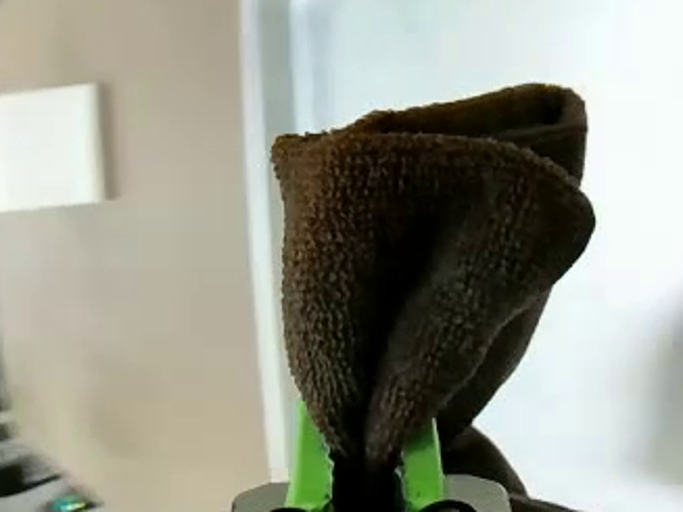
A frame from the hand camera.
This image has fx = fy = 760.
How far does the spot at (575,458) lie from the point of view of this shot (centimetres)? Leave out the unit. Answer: 32.2
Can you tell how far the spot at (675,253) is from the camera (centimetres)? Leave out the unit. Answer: 27.5
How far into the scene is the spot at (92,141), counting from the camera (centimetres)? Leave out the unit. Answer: 65.5
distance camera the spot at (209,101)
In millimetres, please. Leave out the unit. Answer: 516
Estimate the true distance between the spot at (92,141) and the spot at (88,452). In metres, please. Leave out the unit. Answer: 0.358
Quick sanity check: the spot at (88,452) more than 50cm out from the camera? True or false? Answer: True.
